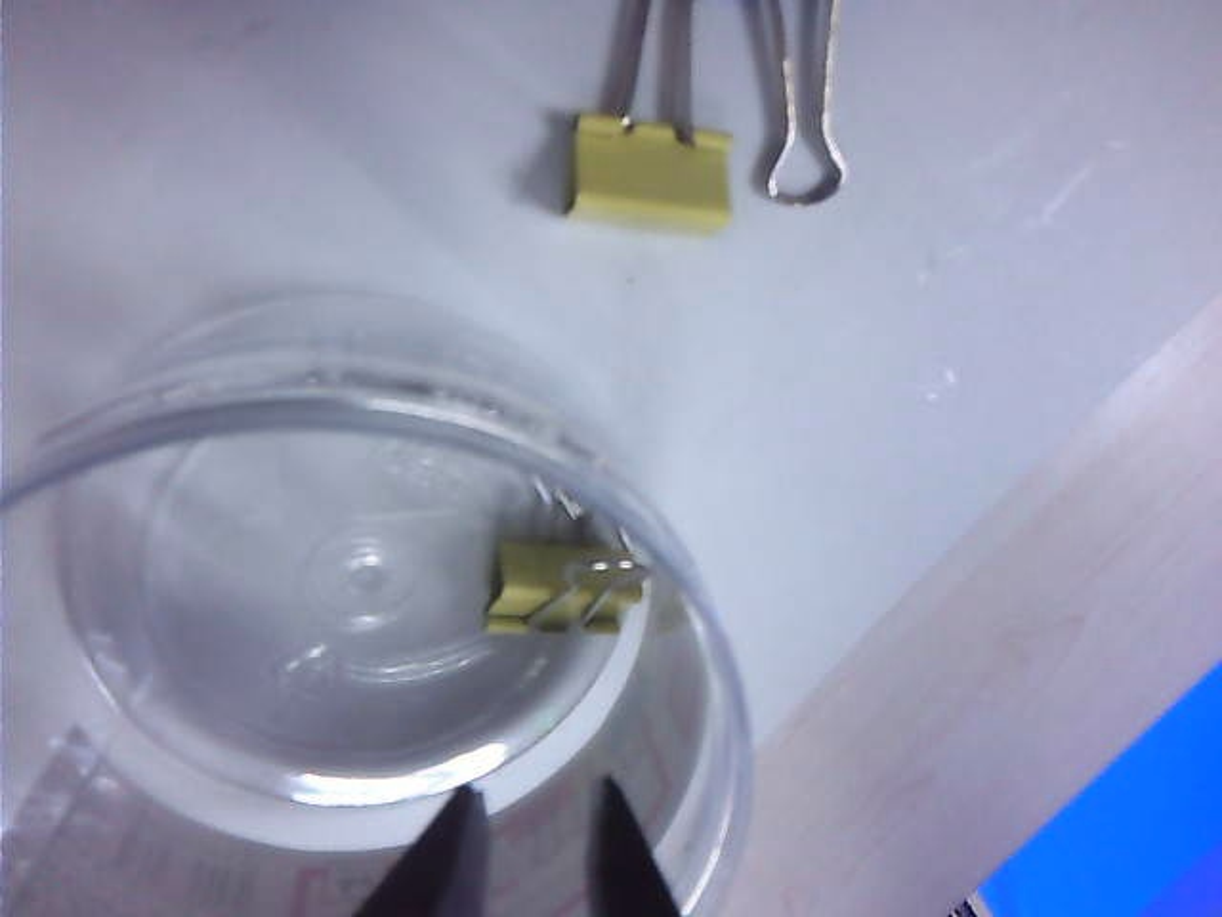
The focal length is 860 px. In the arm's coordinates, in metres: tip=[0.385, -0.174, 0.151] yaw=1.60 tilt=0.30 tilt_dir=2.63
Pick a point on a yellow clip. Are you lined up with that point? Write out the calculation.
Yellow clip: at (558, 587)
Going straight down, the gripper lands at: (523, 595)
Error right in the image ≈ 0.006 m
Error up in the image ≈ 0.001 m
Image right, in the arm's axes = (cos(yaw), sin(yaw)) = (cos(1.60), sin(1.60)) = (-0.029, 1.000)
Image up, in the arm's axes = (-sin(yaw), cos(yaw)) = (-1.000, -0.029)
Move = error right × image right + error up × image up = 0.006 × (-0.029, 1.000) + 0.001 × (-1.000, -0.029) = (-0.001, 0.006) m
Target = tip + move = (0.385, -0.174) + (-0.001, 0.006) = (0.384, -0.168) m
Distance to move = √((-0.001)² + 0.006²) = 0.006 m
Lined up (within 0.02 m)? 0.006 < 0.02, so yes
